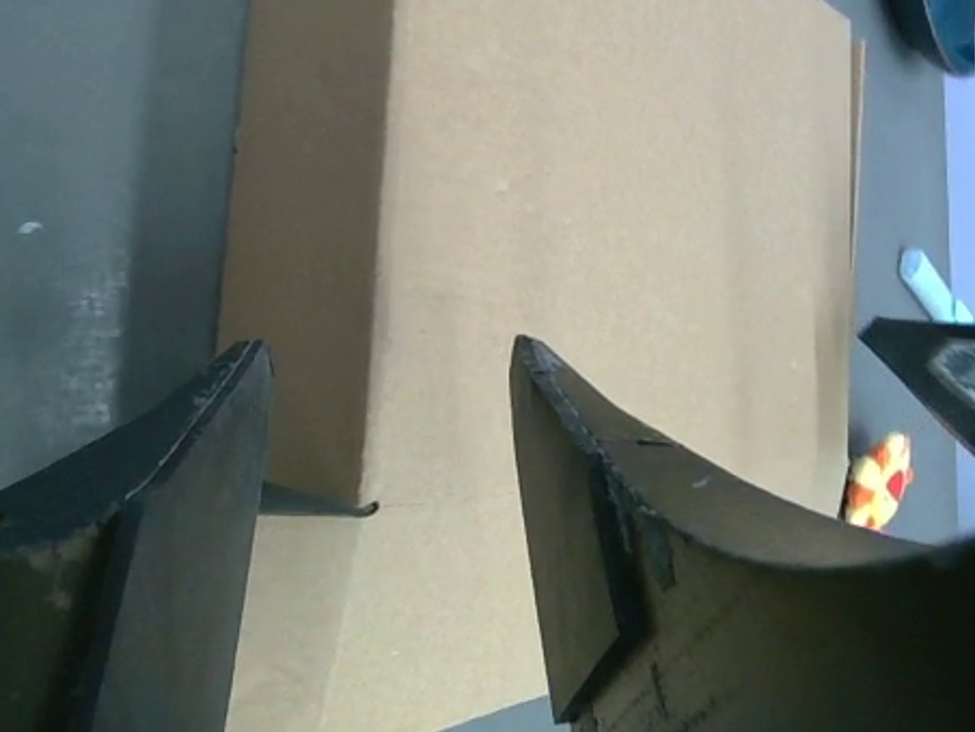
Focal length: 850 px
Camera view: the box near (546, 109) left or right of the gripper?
Right

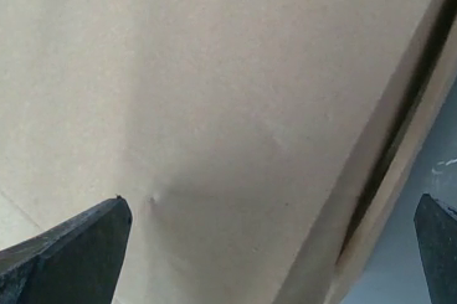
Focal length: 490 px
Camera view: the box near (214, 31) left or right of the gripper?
Left

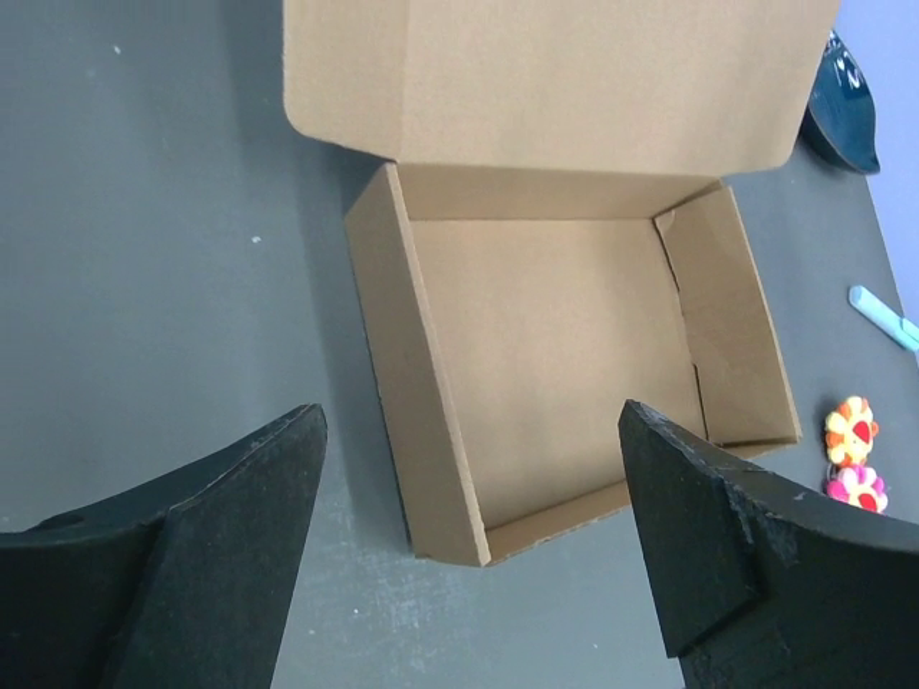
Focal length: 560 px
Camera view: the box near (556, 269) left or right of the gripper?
Right

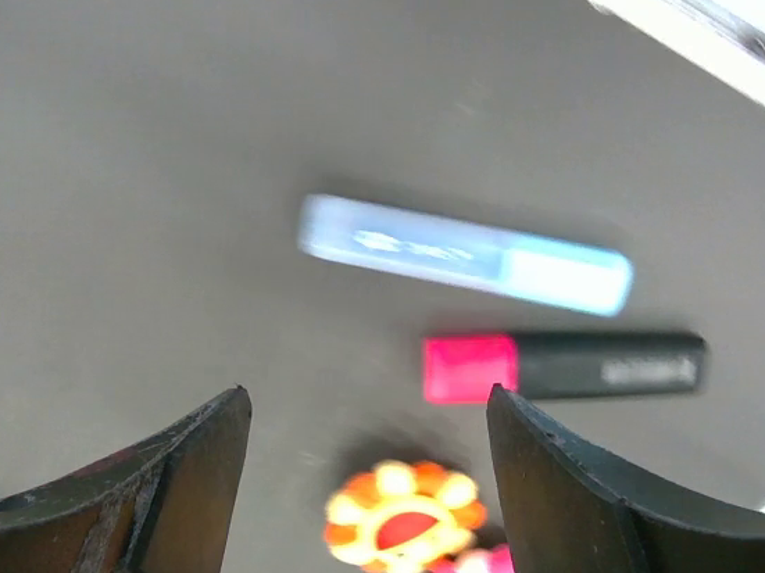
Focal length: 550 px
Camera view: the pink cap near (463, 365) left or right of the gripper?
Right

